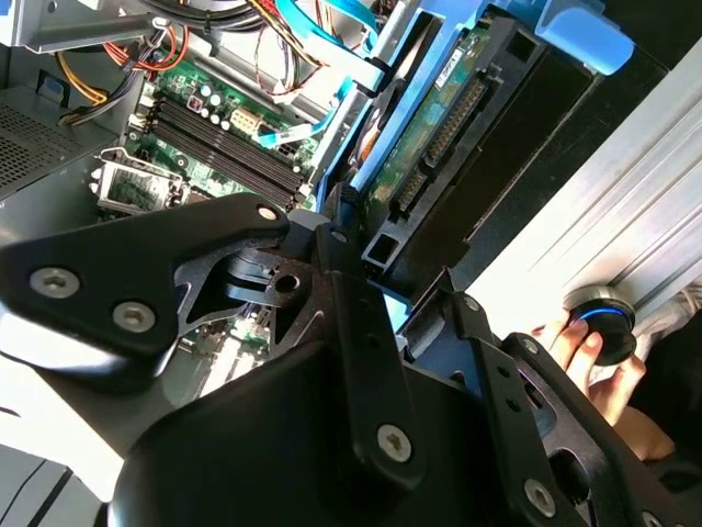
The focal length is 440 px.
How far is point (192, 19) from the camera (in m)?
0.28
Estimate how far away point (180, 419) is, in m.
0.06
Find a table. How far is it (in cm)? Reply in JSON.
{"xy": [614, 198], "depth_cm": 37.7}
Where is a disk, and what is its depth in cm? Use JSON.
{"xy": [439, 132], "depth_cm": 11.6}
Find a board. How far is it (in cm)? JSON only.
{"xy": [210, 122], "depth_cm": 35.2}
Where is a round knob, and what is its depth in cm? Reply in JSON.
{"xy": [602, 318], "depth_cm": 40.2}
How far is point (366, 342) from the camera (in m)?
0.08
